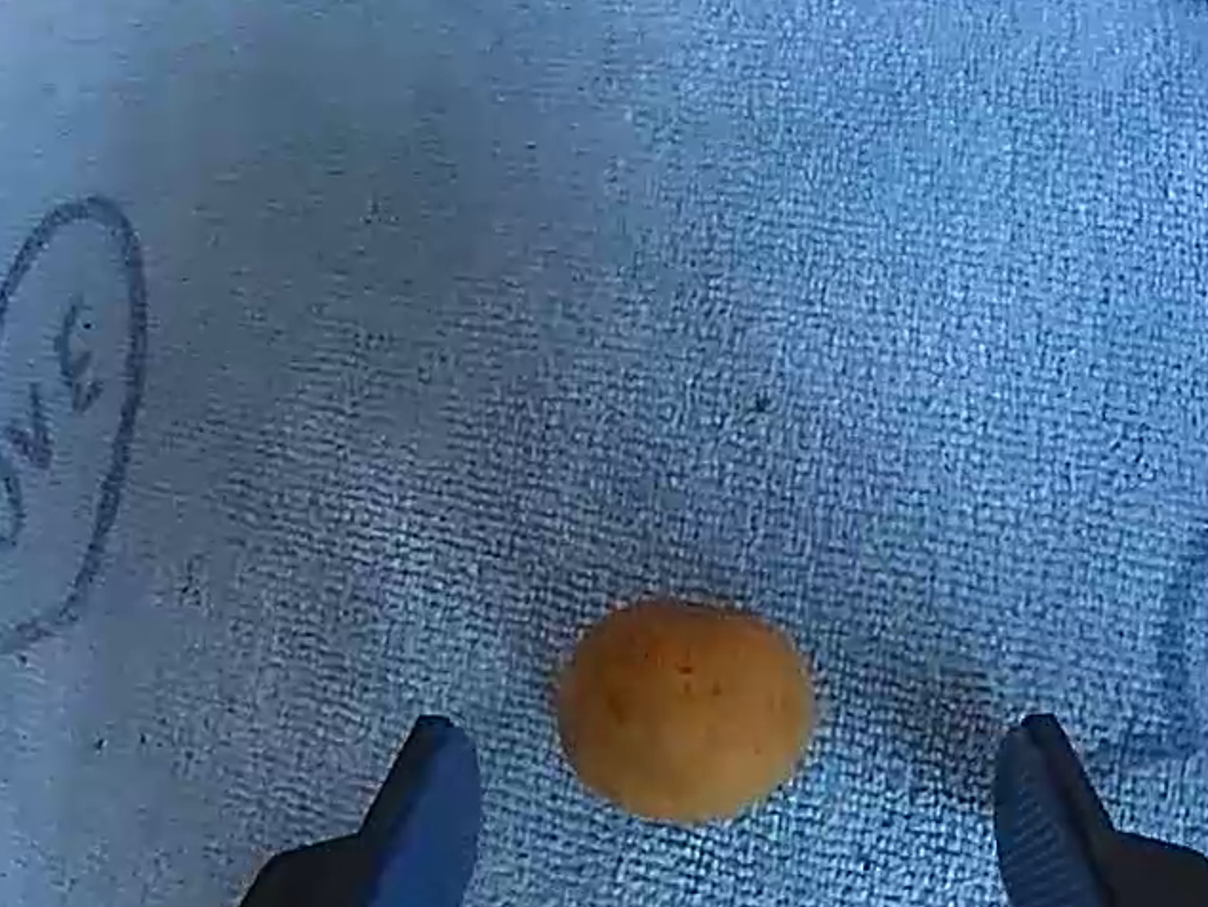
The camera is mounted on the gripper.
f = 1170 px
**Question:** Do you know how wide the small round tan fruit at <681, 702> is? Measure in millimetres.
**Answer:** 27

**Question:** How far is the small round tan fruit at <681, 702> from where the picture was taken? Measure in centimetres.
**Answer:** 11.6

